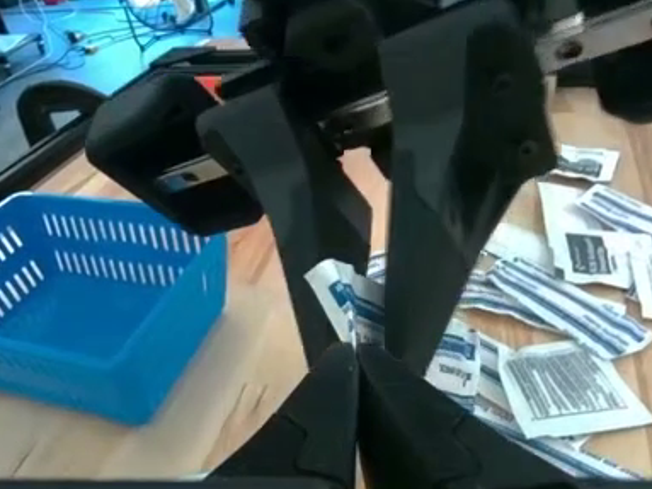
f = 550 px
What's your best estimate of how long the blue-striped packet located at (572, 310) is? Around 3.3 inches
